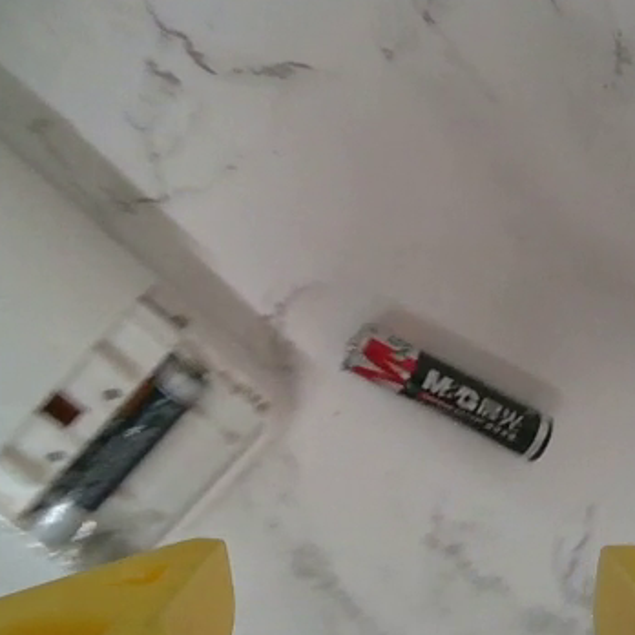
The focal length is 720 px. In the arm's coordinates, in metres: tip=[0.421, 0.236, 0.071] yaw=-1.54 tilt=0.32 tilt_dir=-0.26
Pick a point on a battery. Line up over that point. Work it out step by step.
Battery: pixel (380, 356)
Going straight down, the gripper lands at: (391, 443)
Offset right in the image: about -0.002 m
Offset up in the image: about 0.019 m
Image right, in the arm's axes = (cos(yaw), sin(yaw)) = (cos(-1.54), sin(-1.54)) = (0.031, -1.000)
Image up, in the arm's axes = (-sin(yaw), cos(yaw)) = (1.000, 0.031)
Move = offset right * image right + offset up * image up = -0.002 * (0.031, -1.000) + 0.019 * (1.000, 0.031) = (0.019, 0.003) m
New position = tip + move = (0.421, 0.236) + (0.019, 0.003) = (0.440, 0.239) m
Length of the move = sqrt(0.019^2 + 0.003^2) = 0.019 m
Lined up before the move (within 0.02 m)? 0.019 < 0.02, so yes
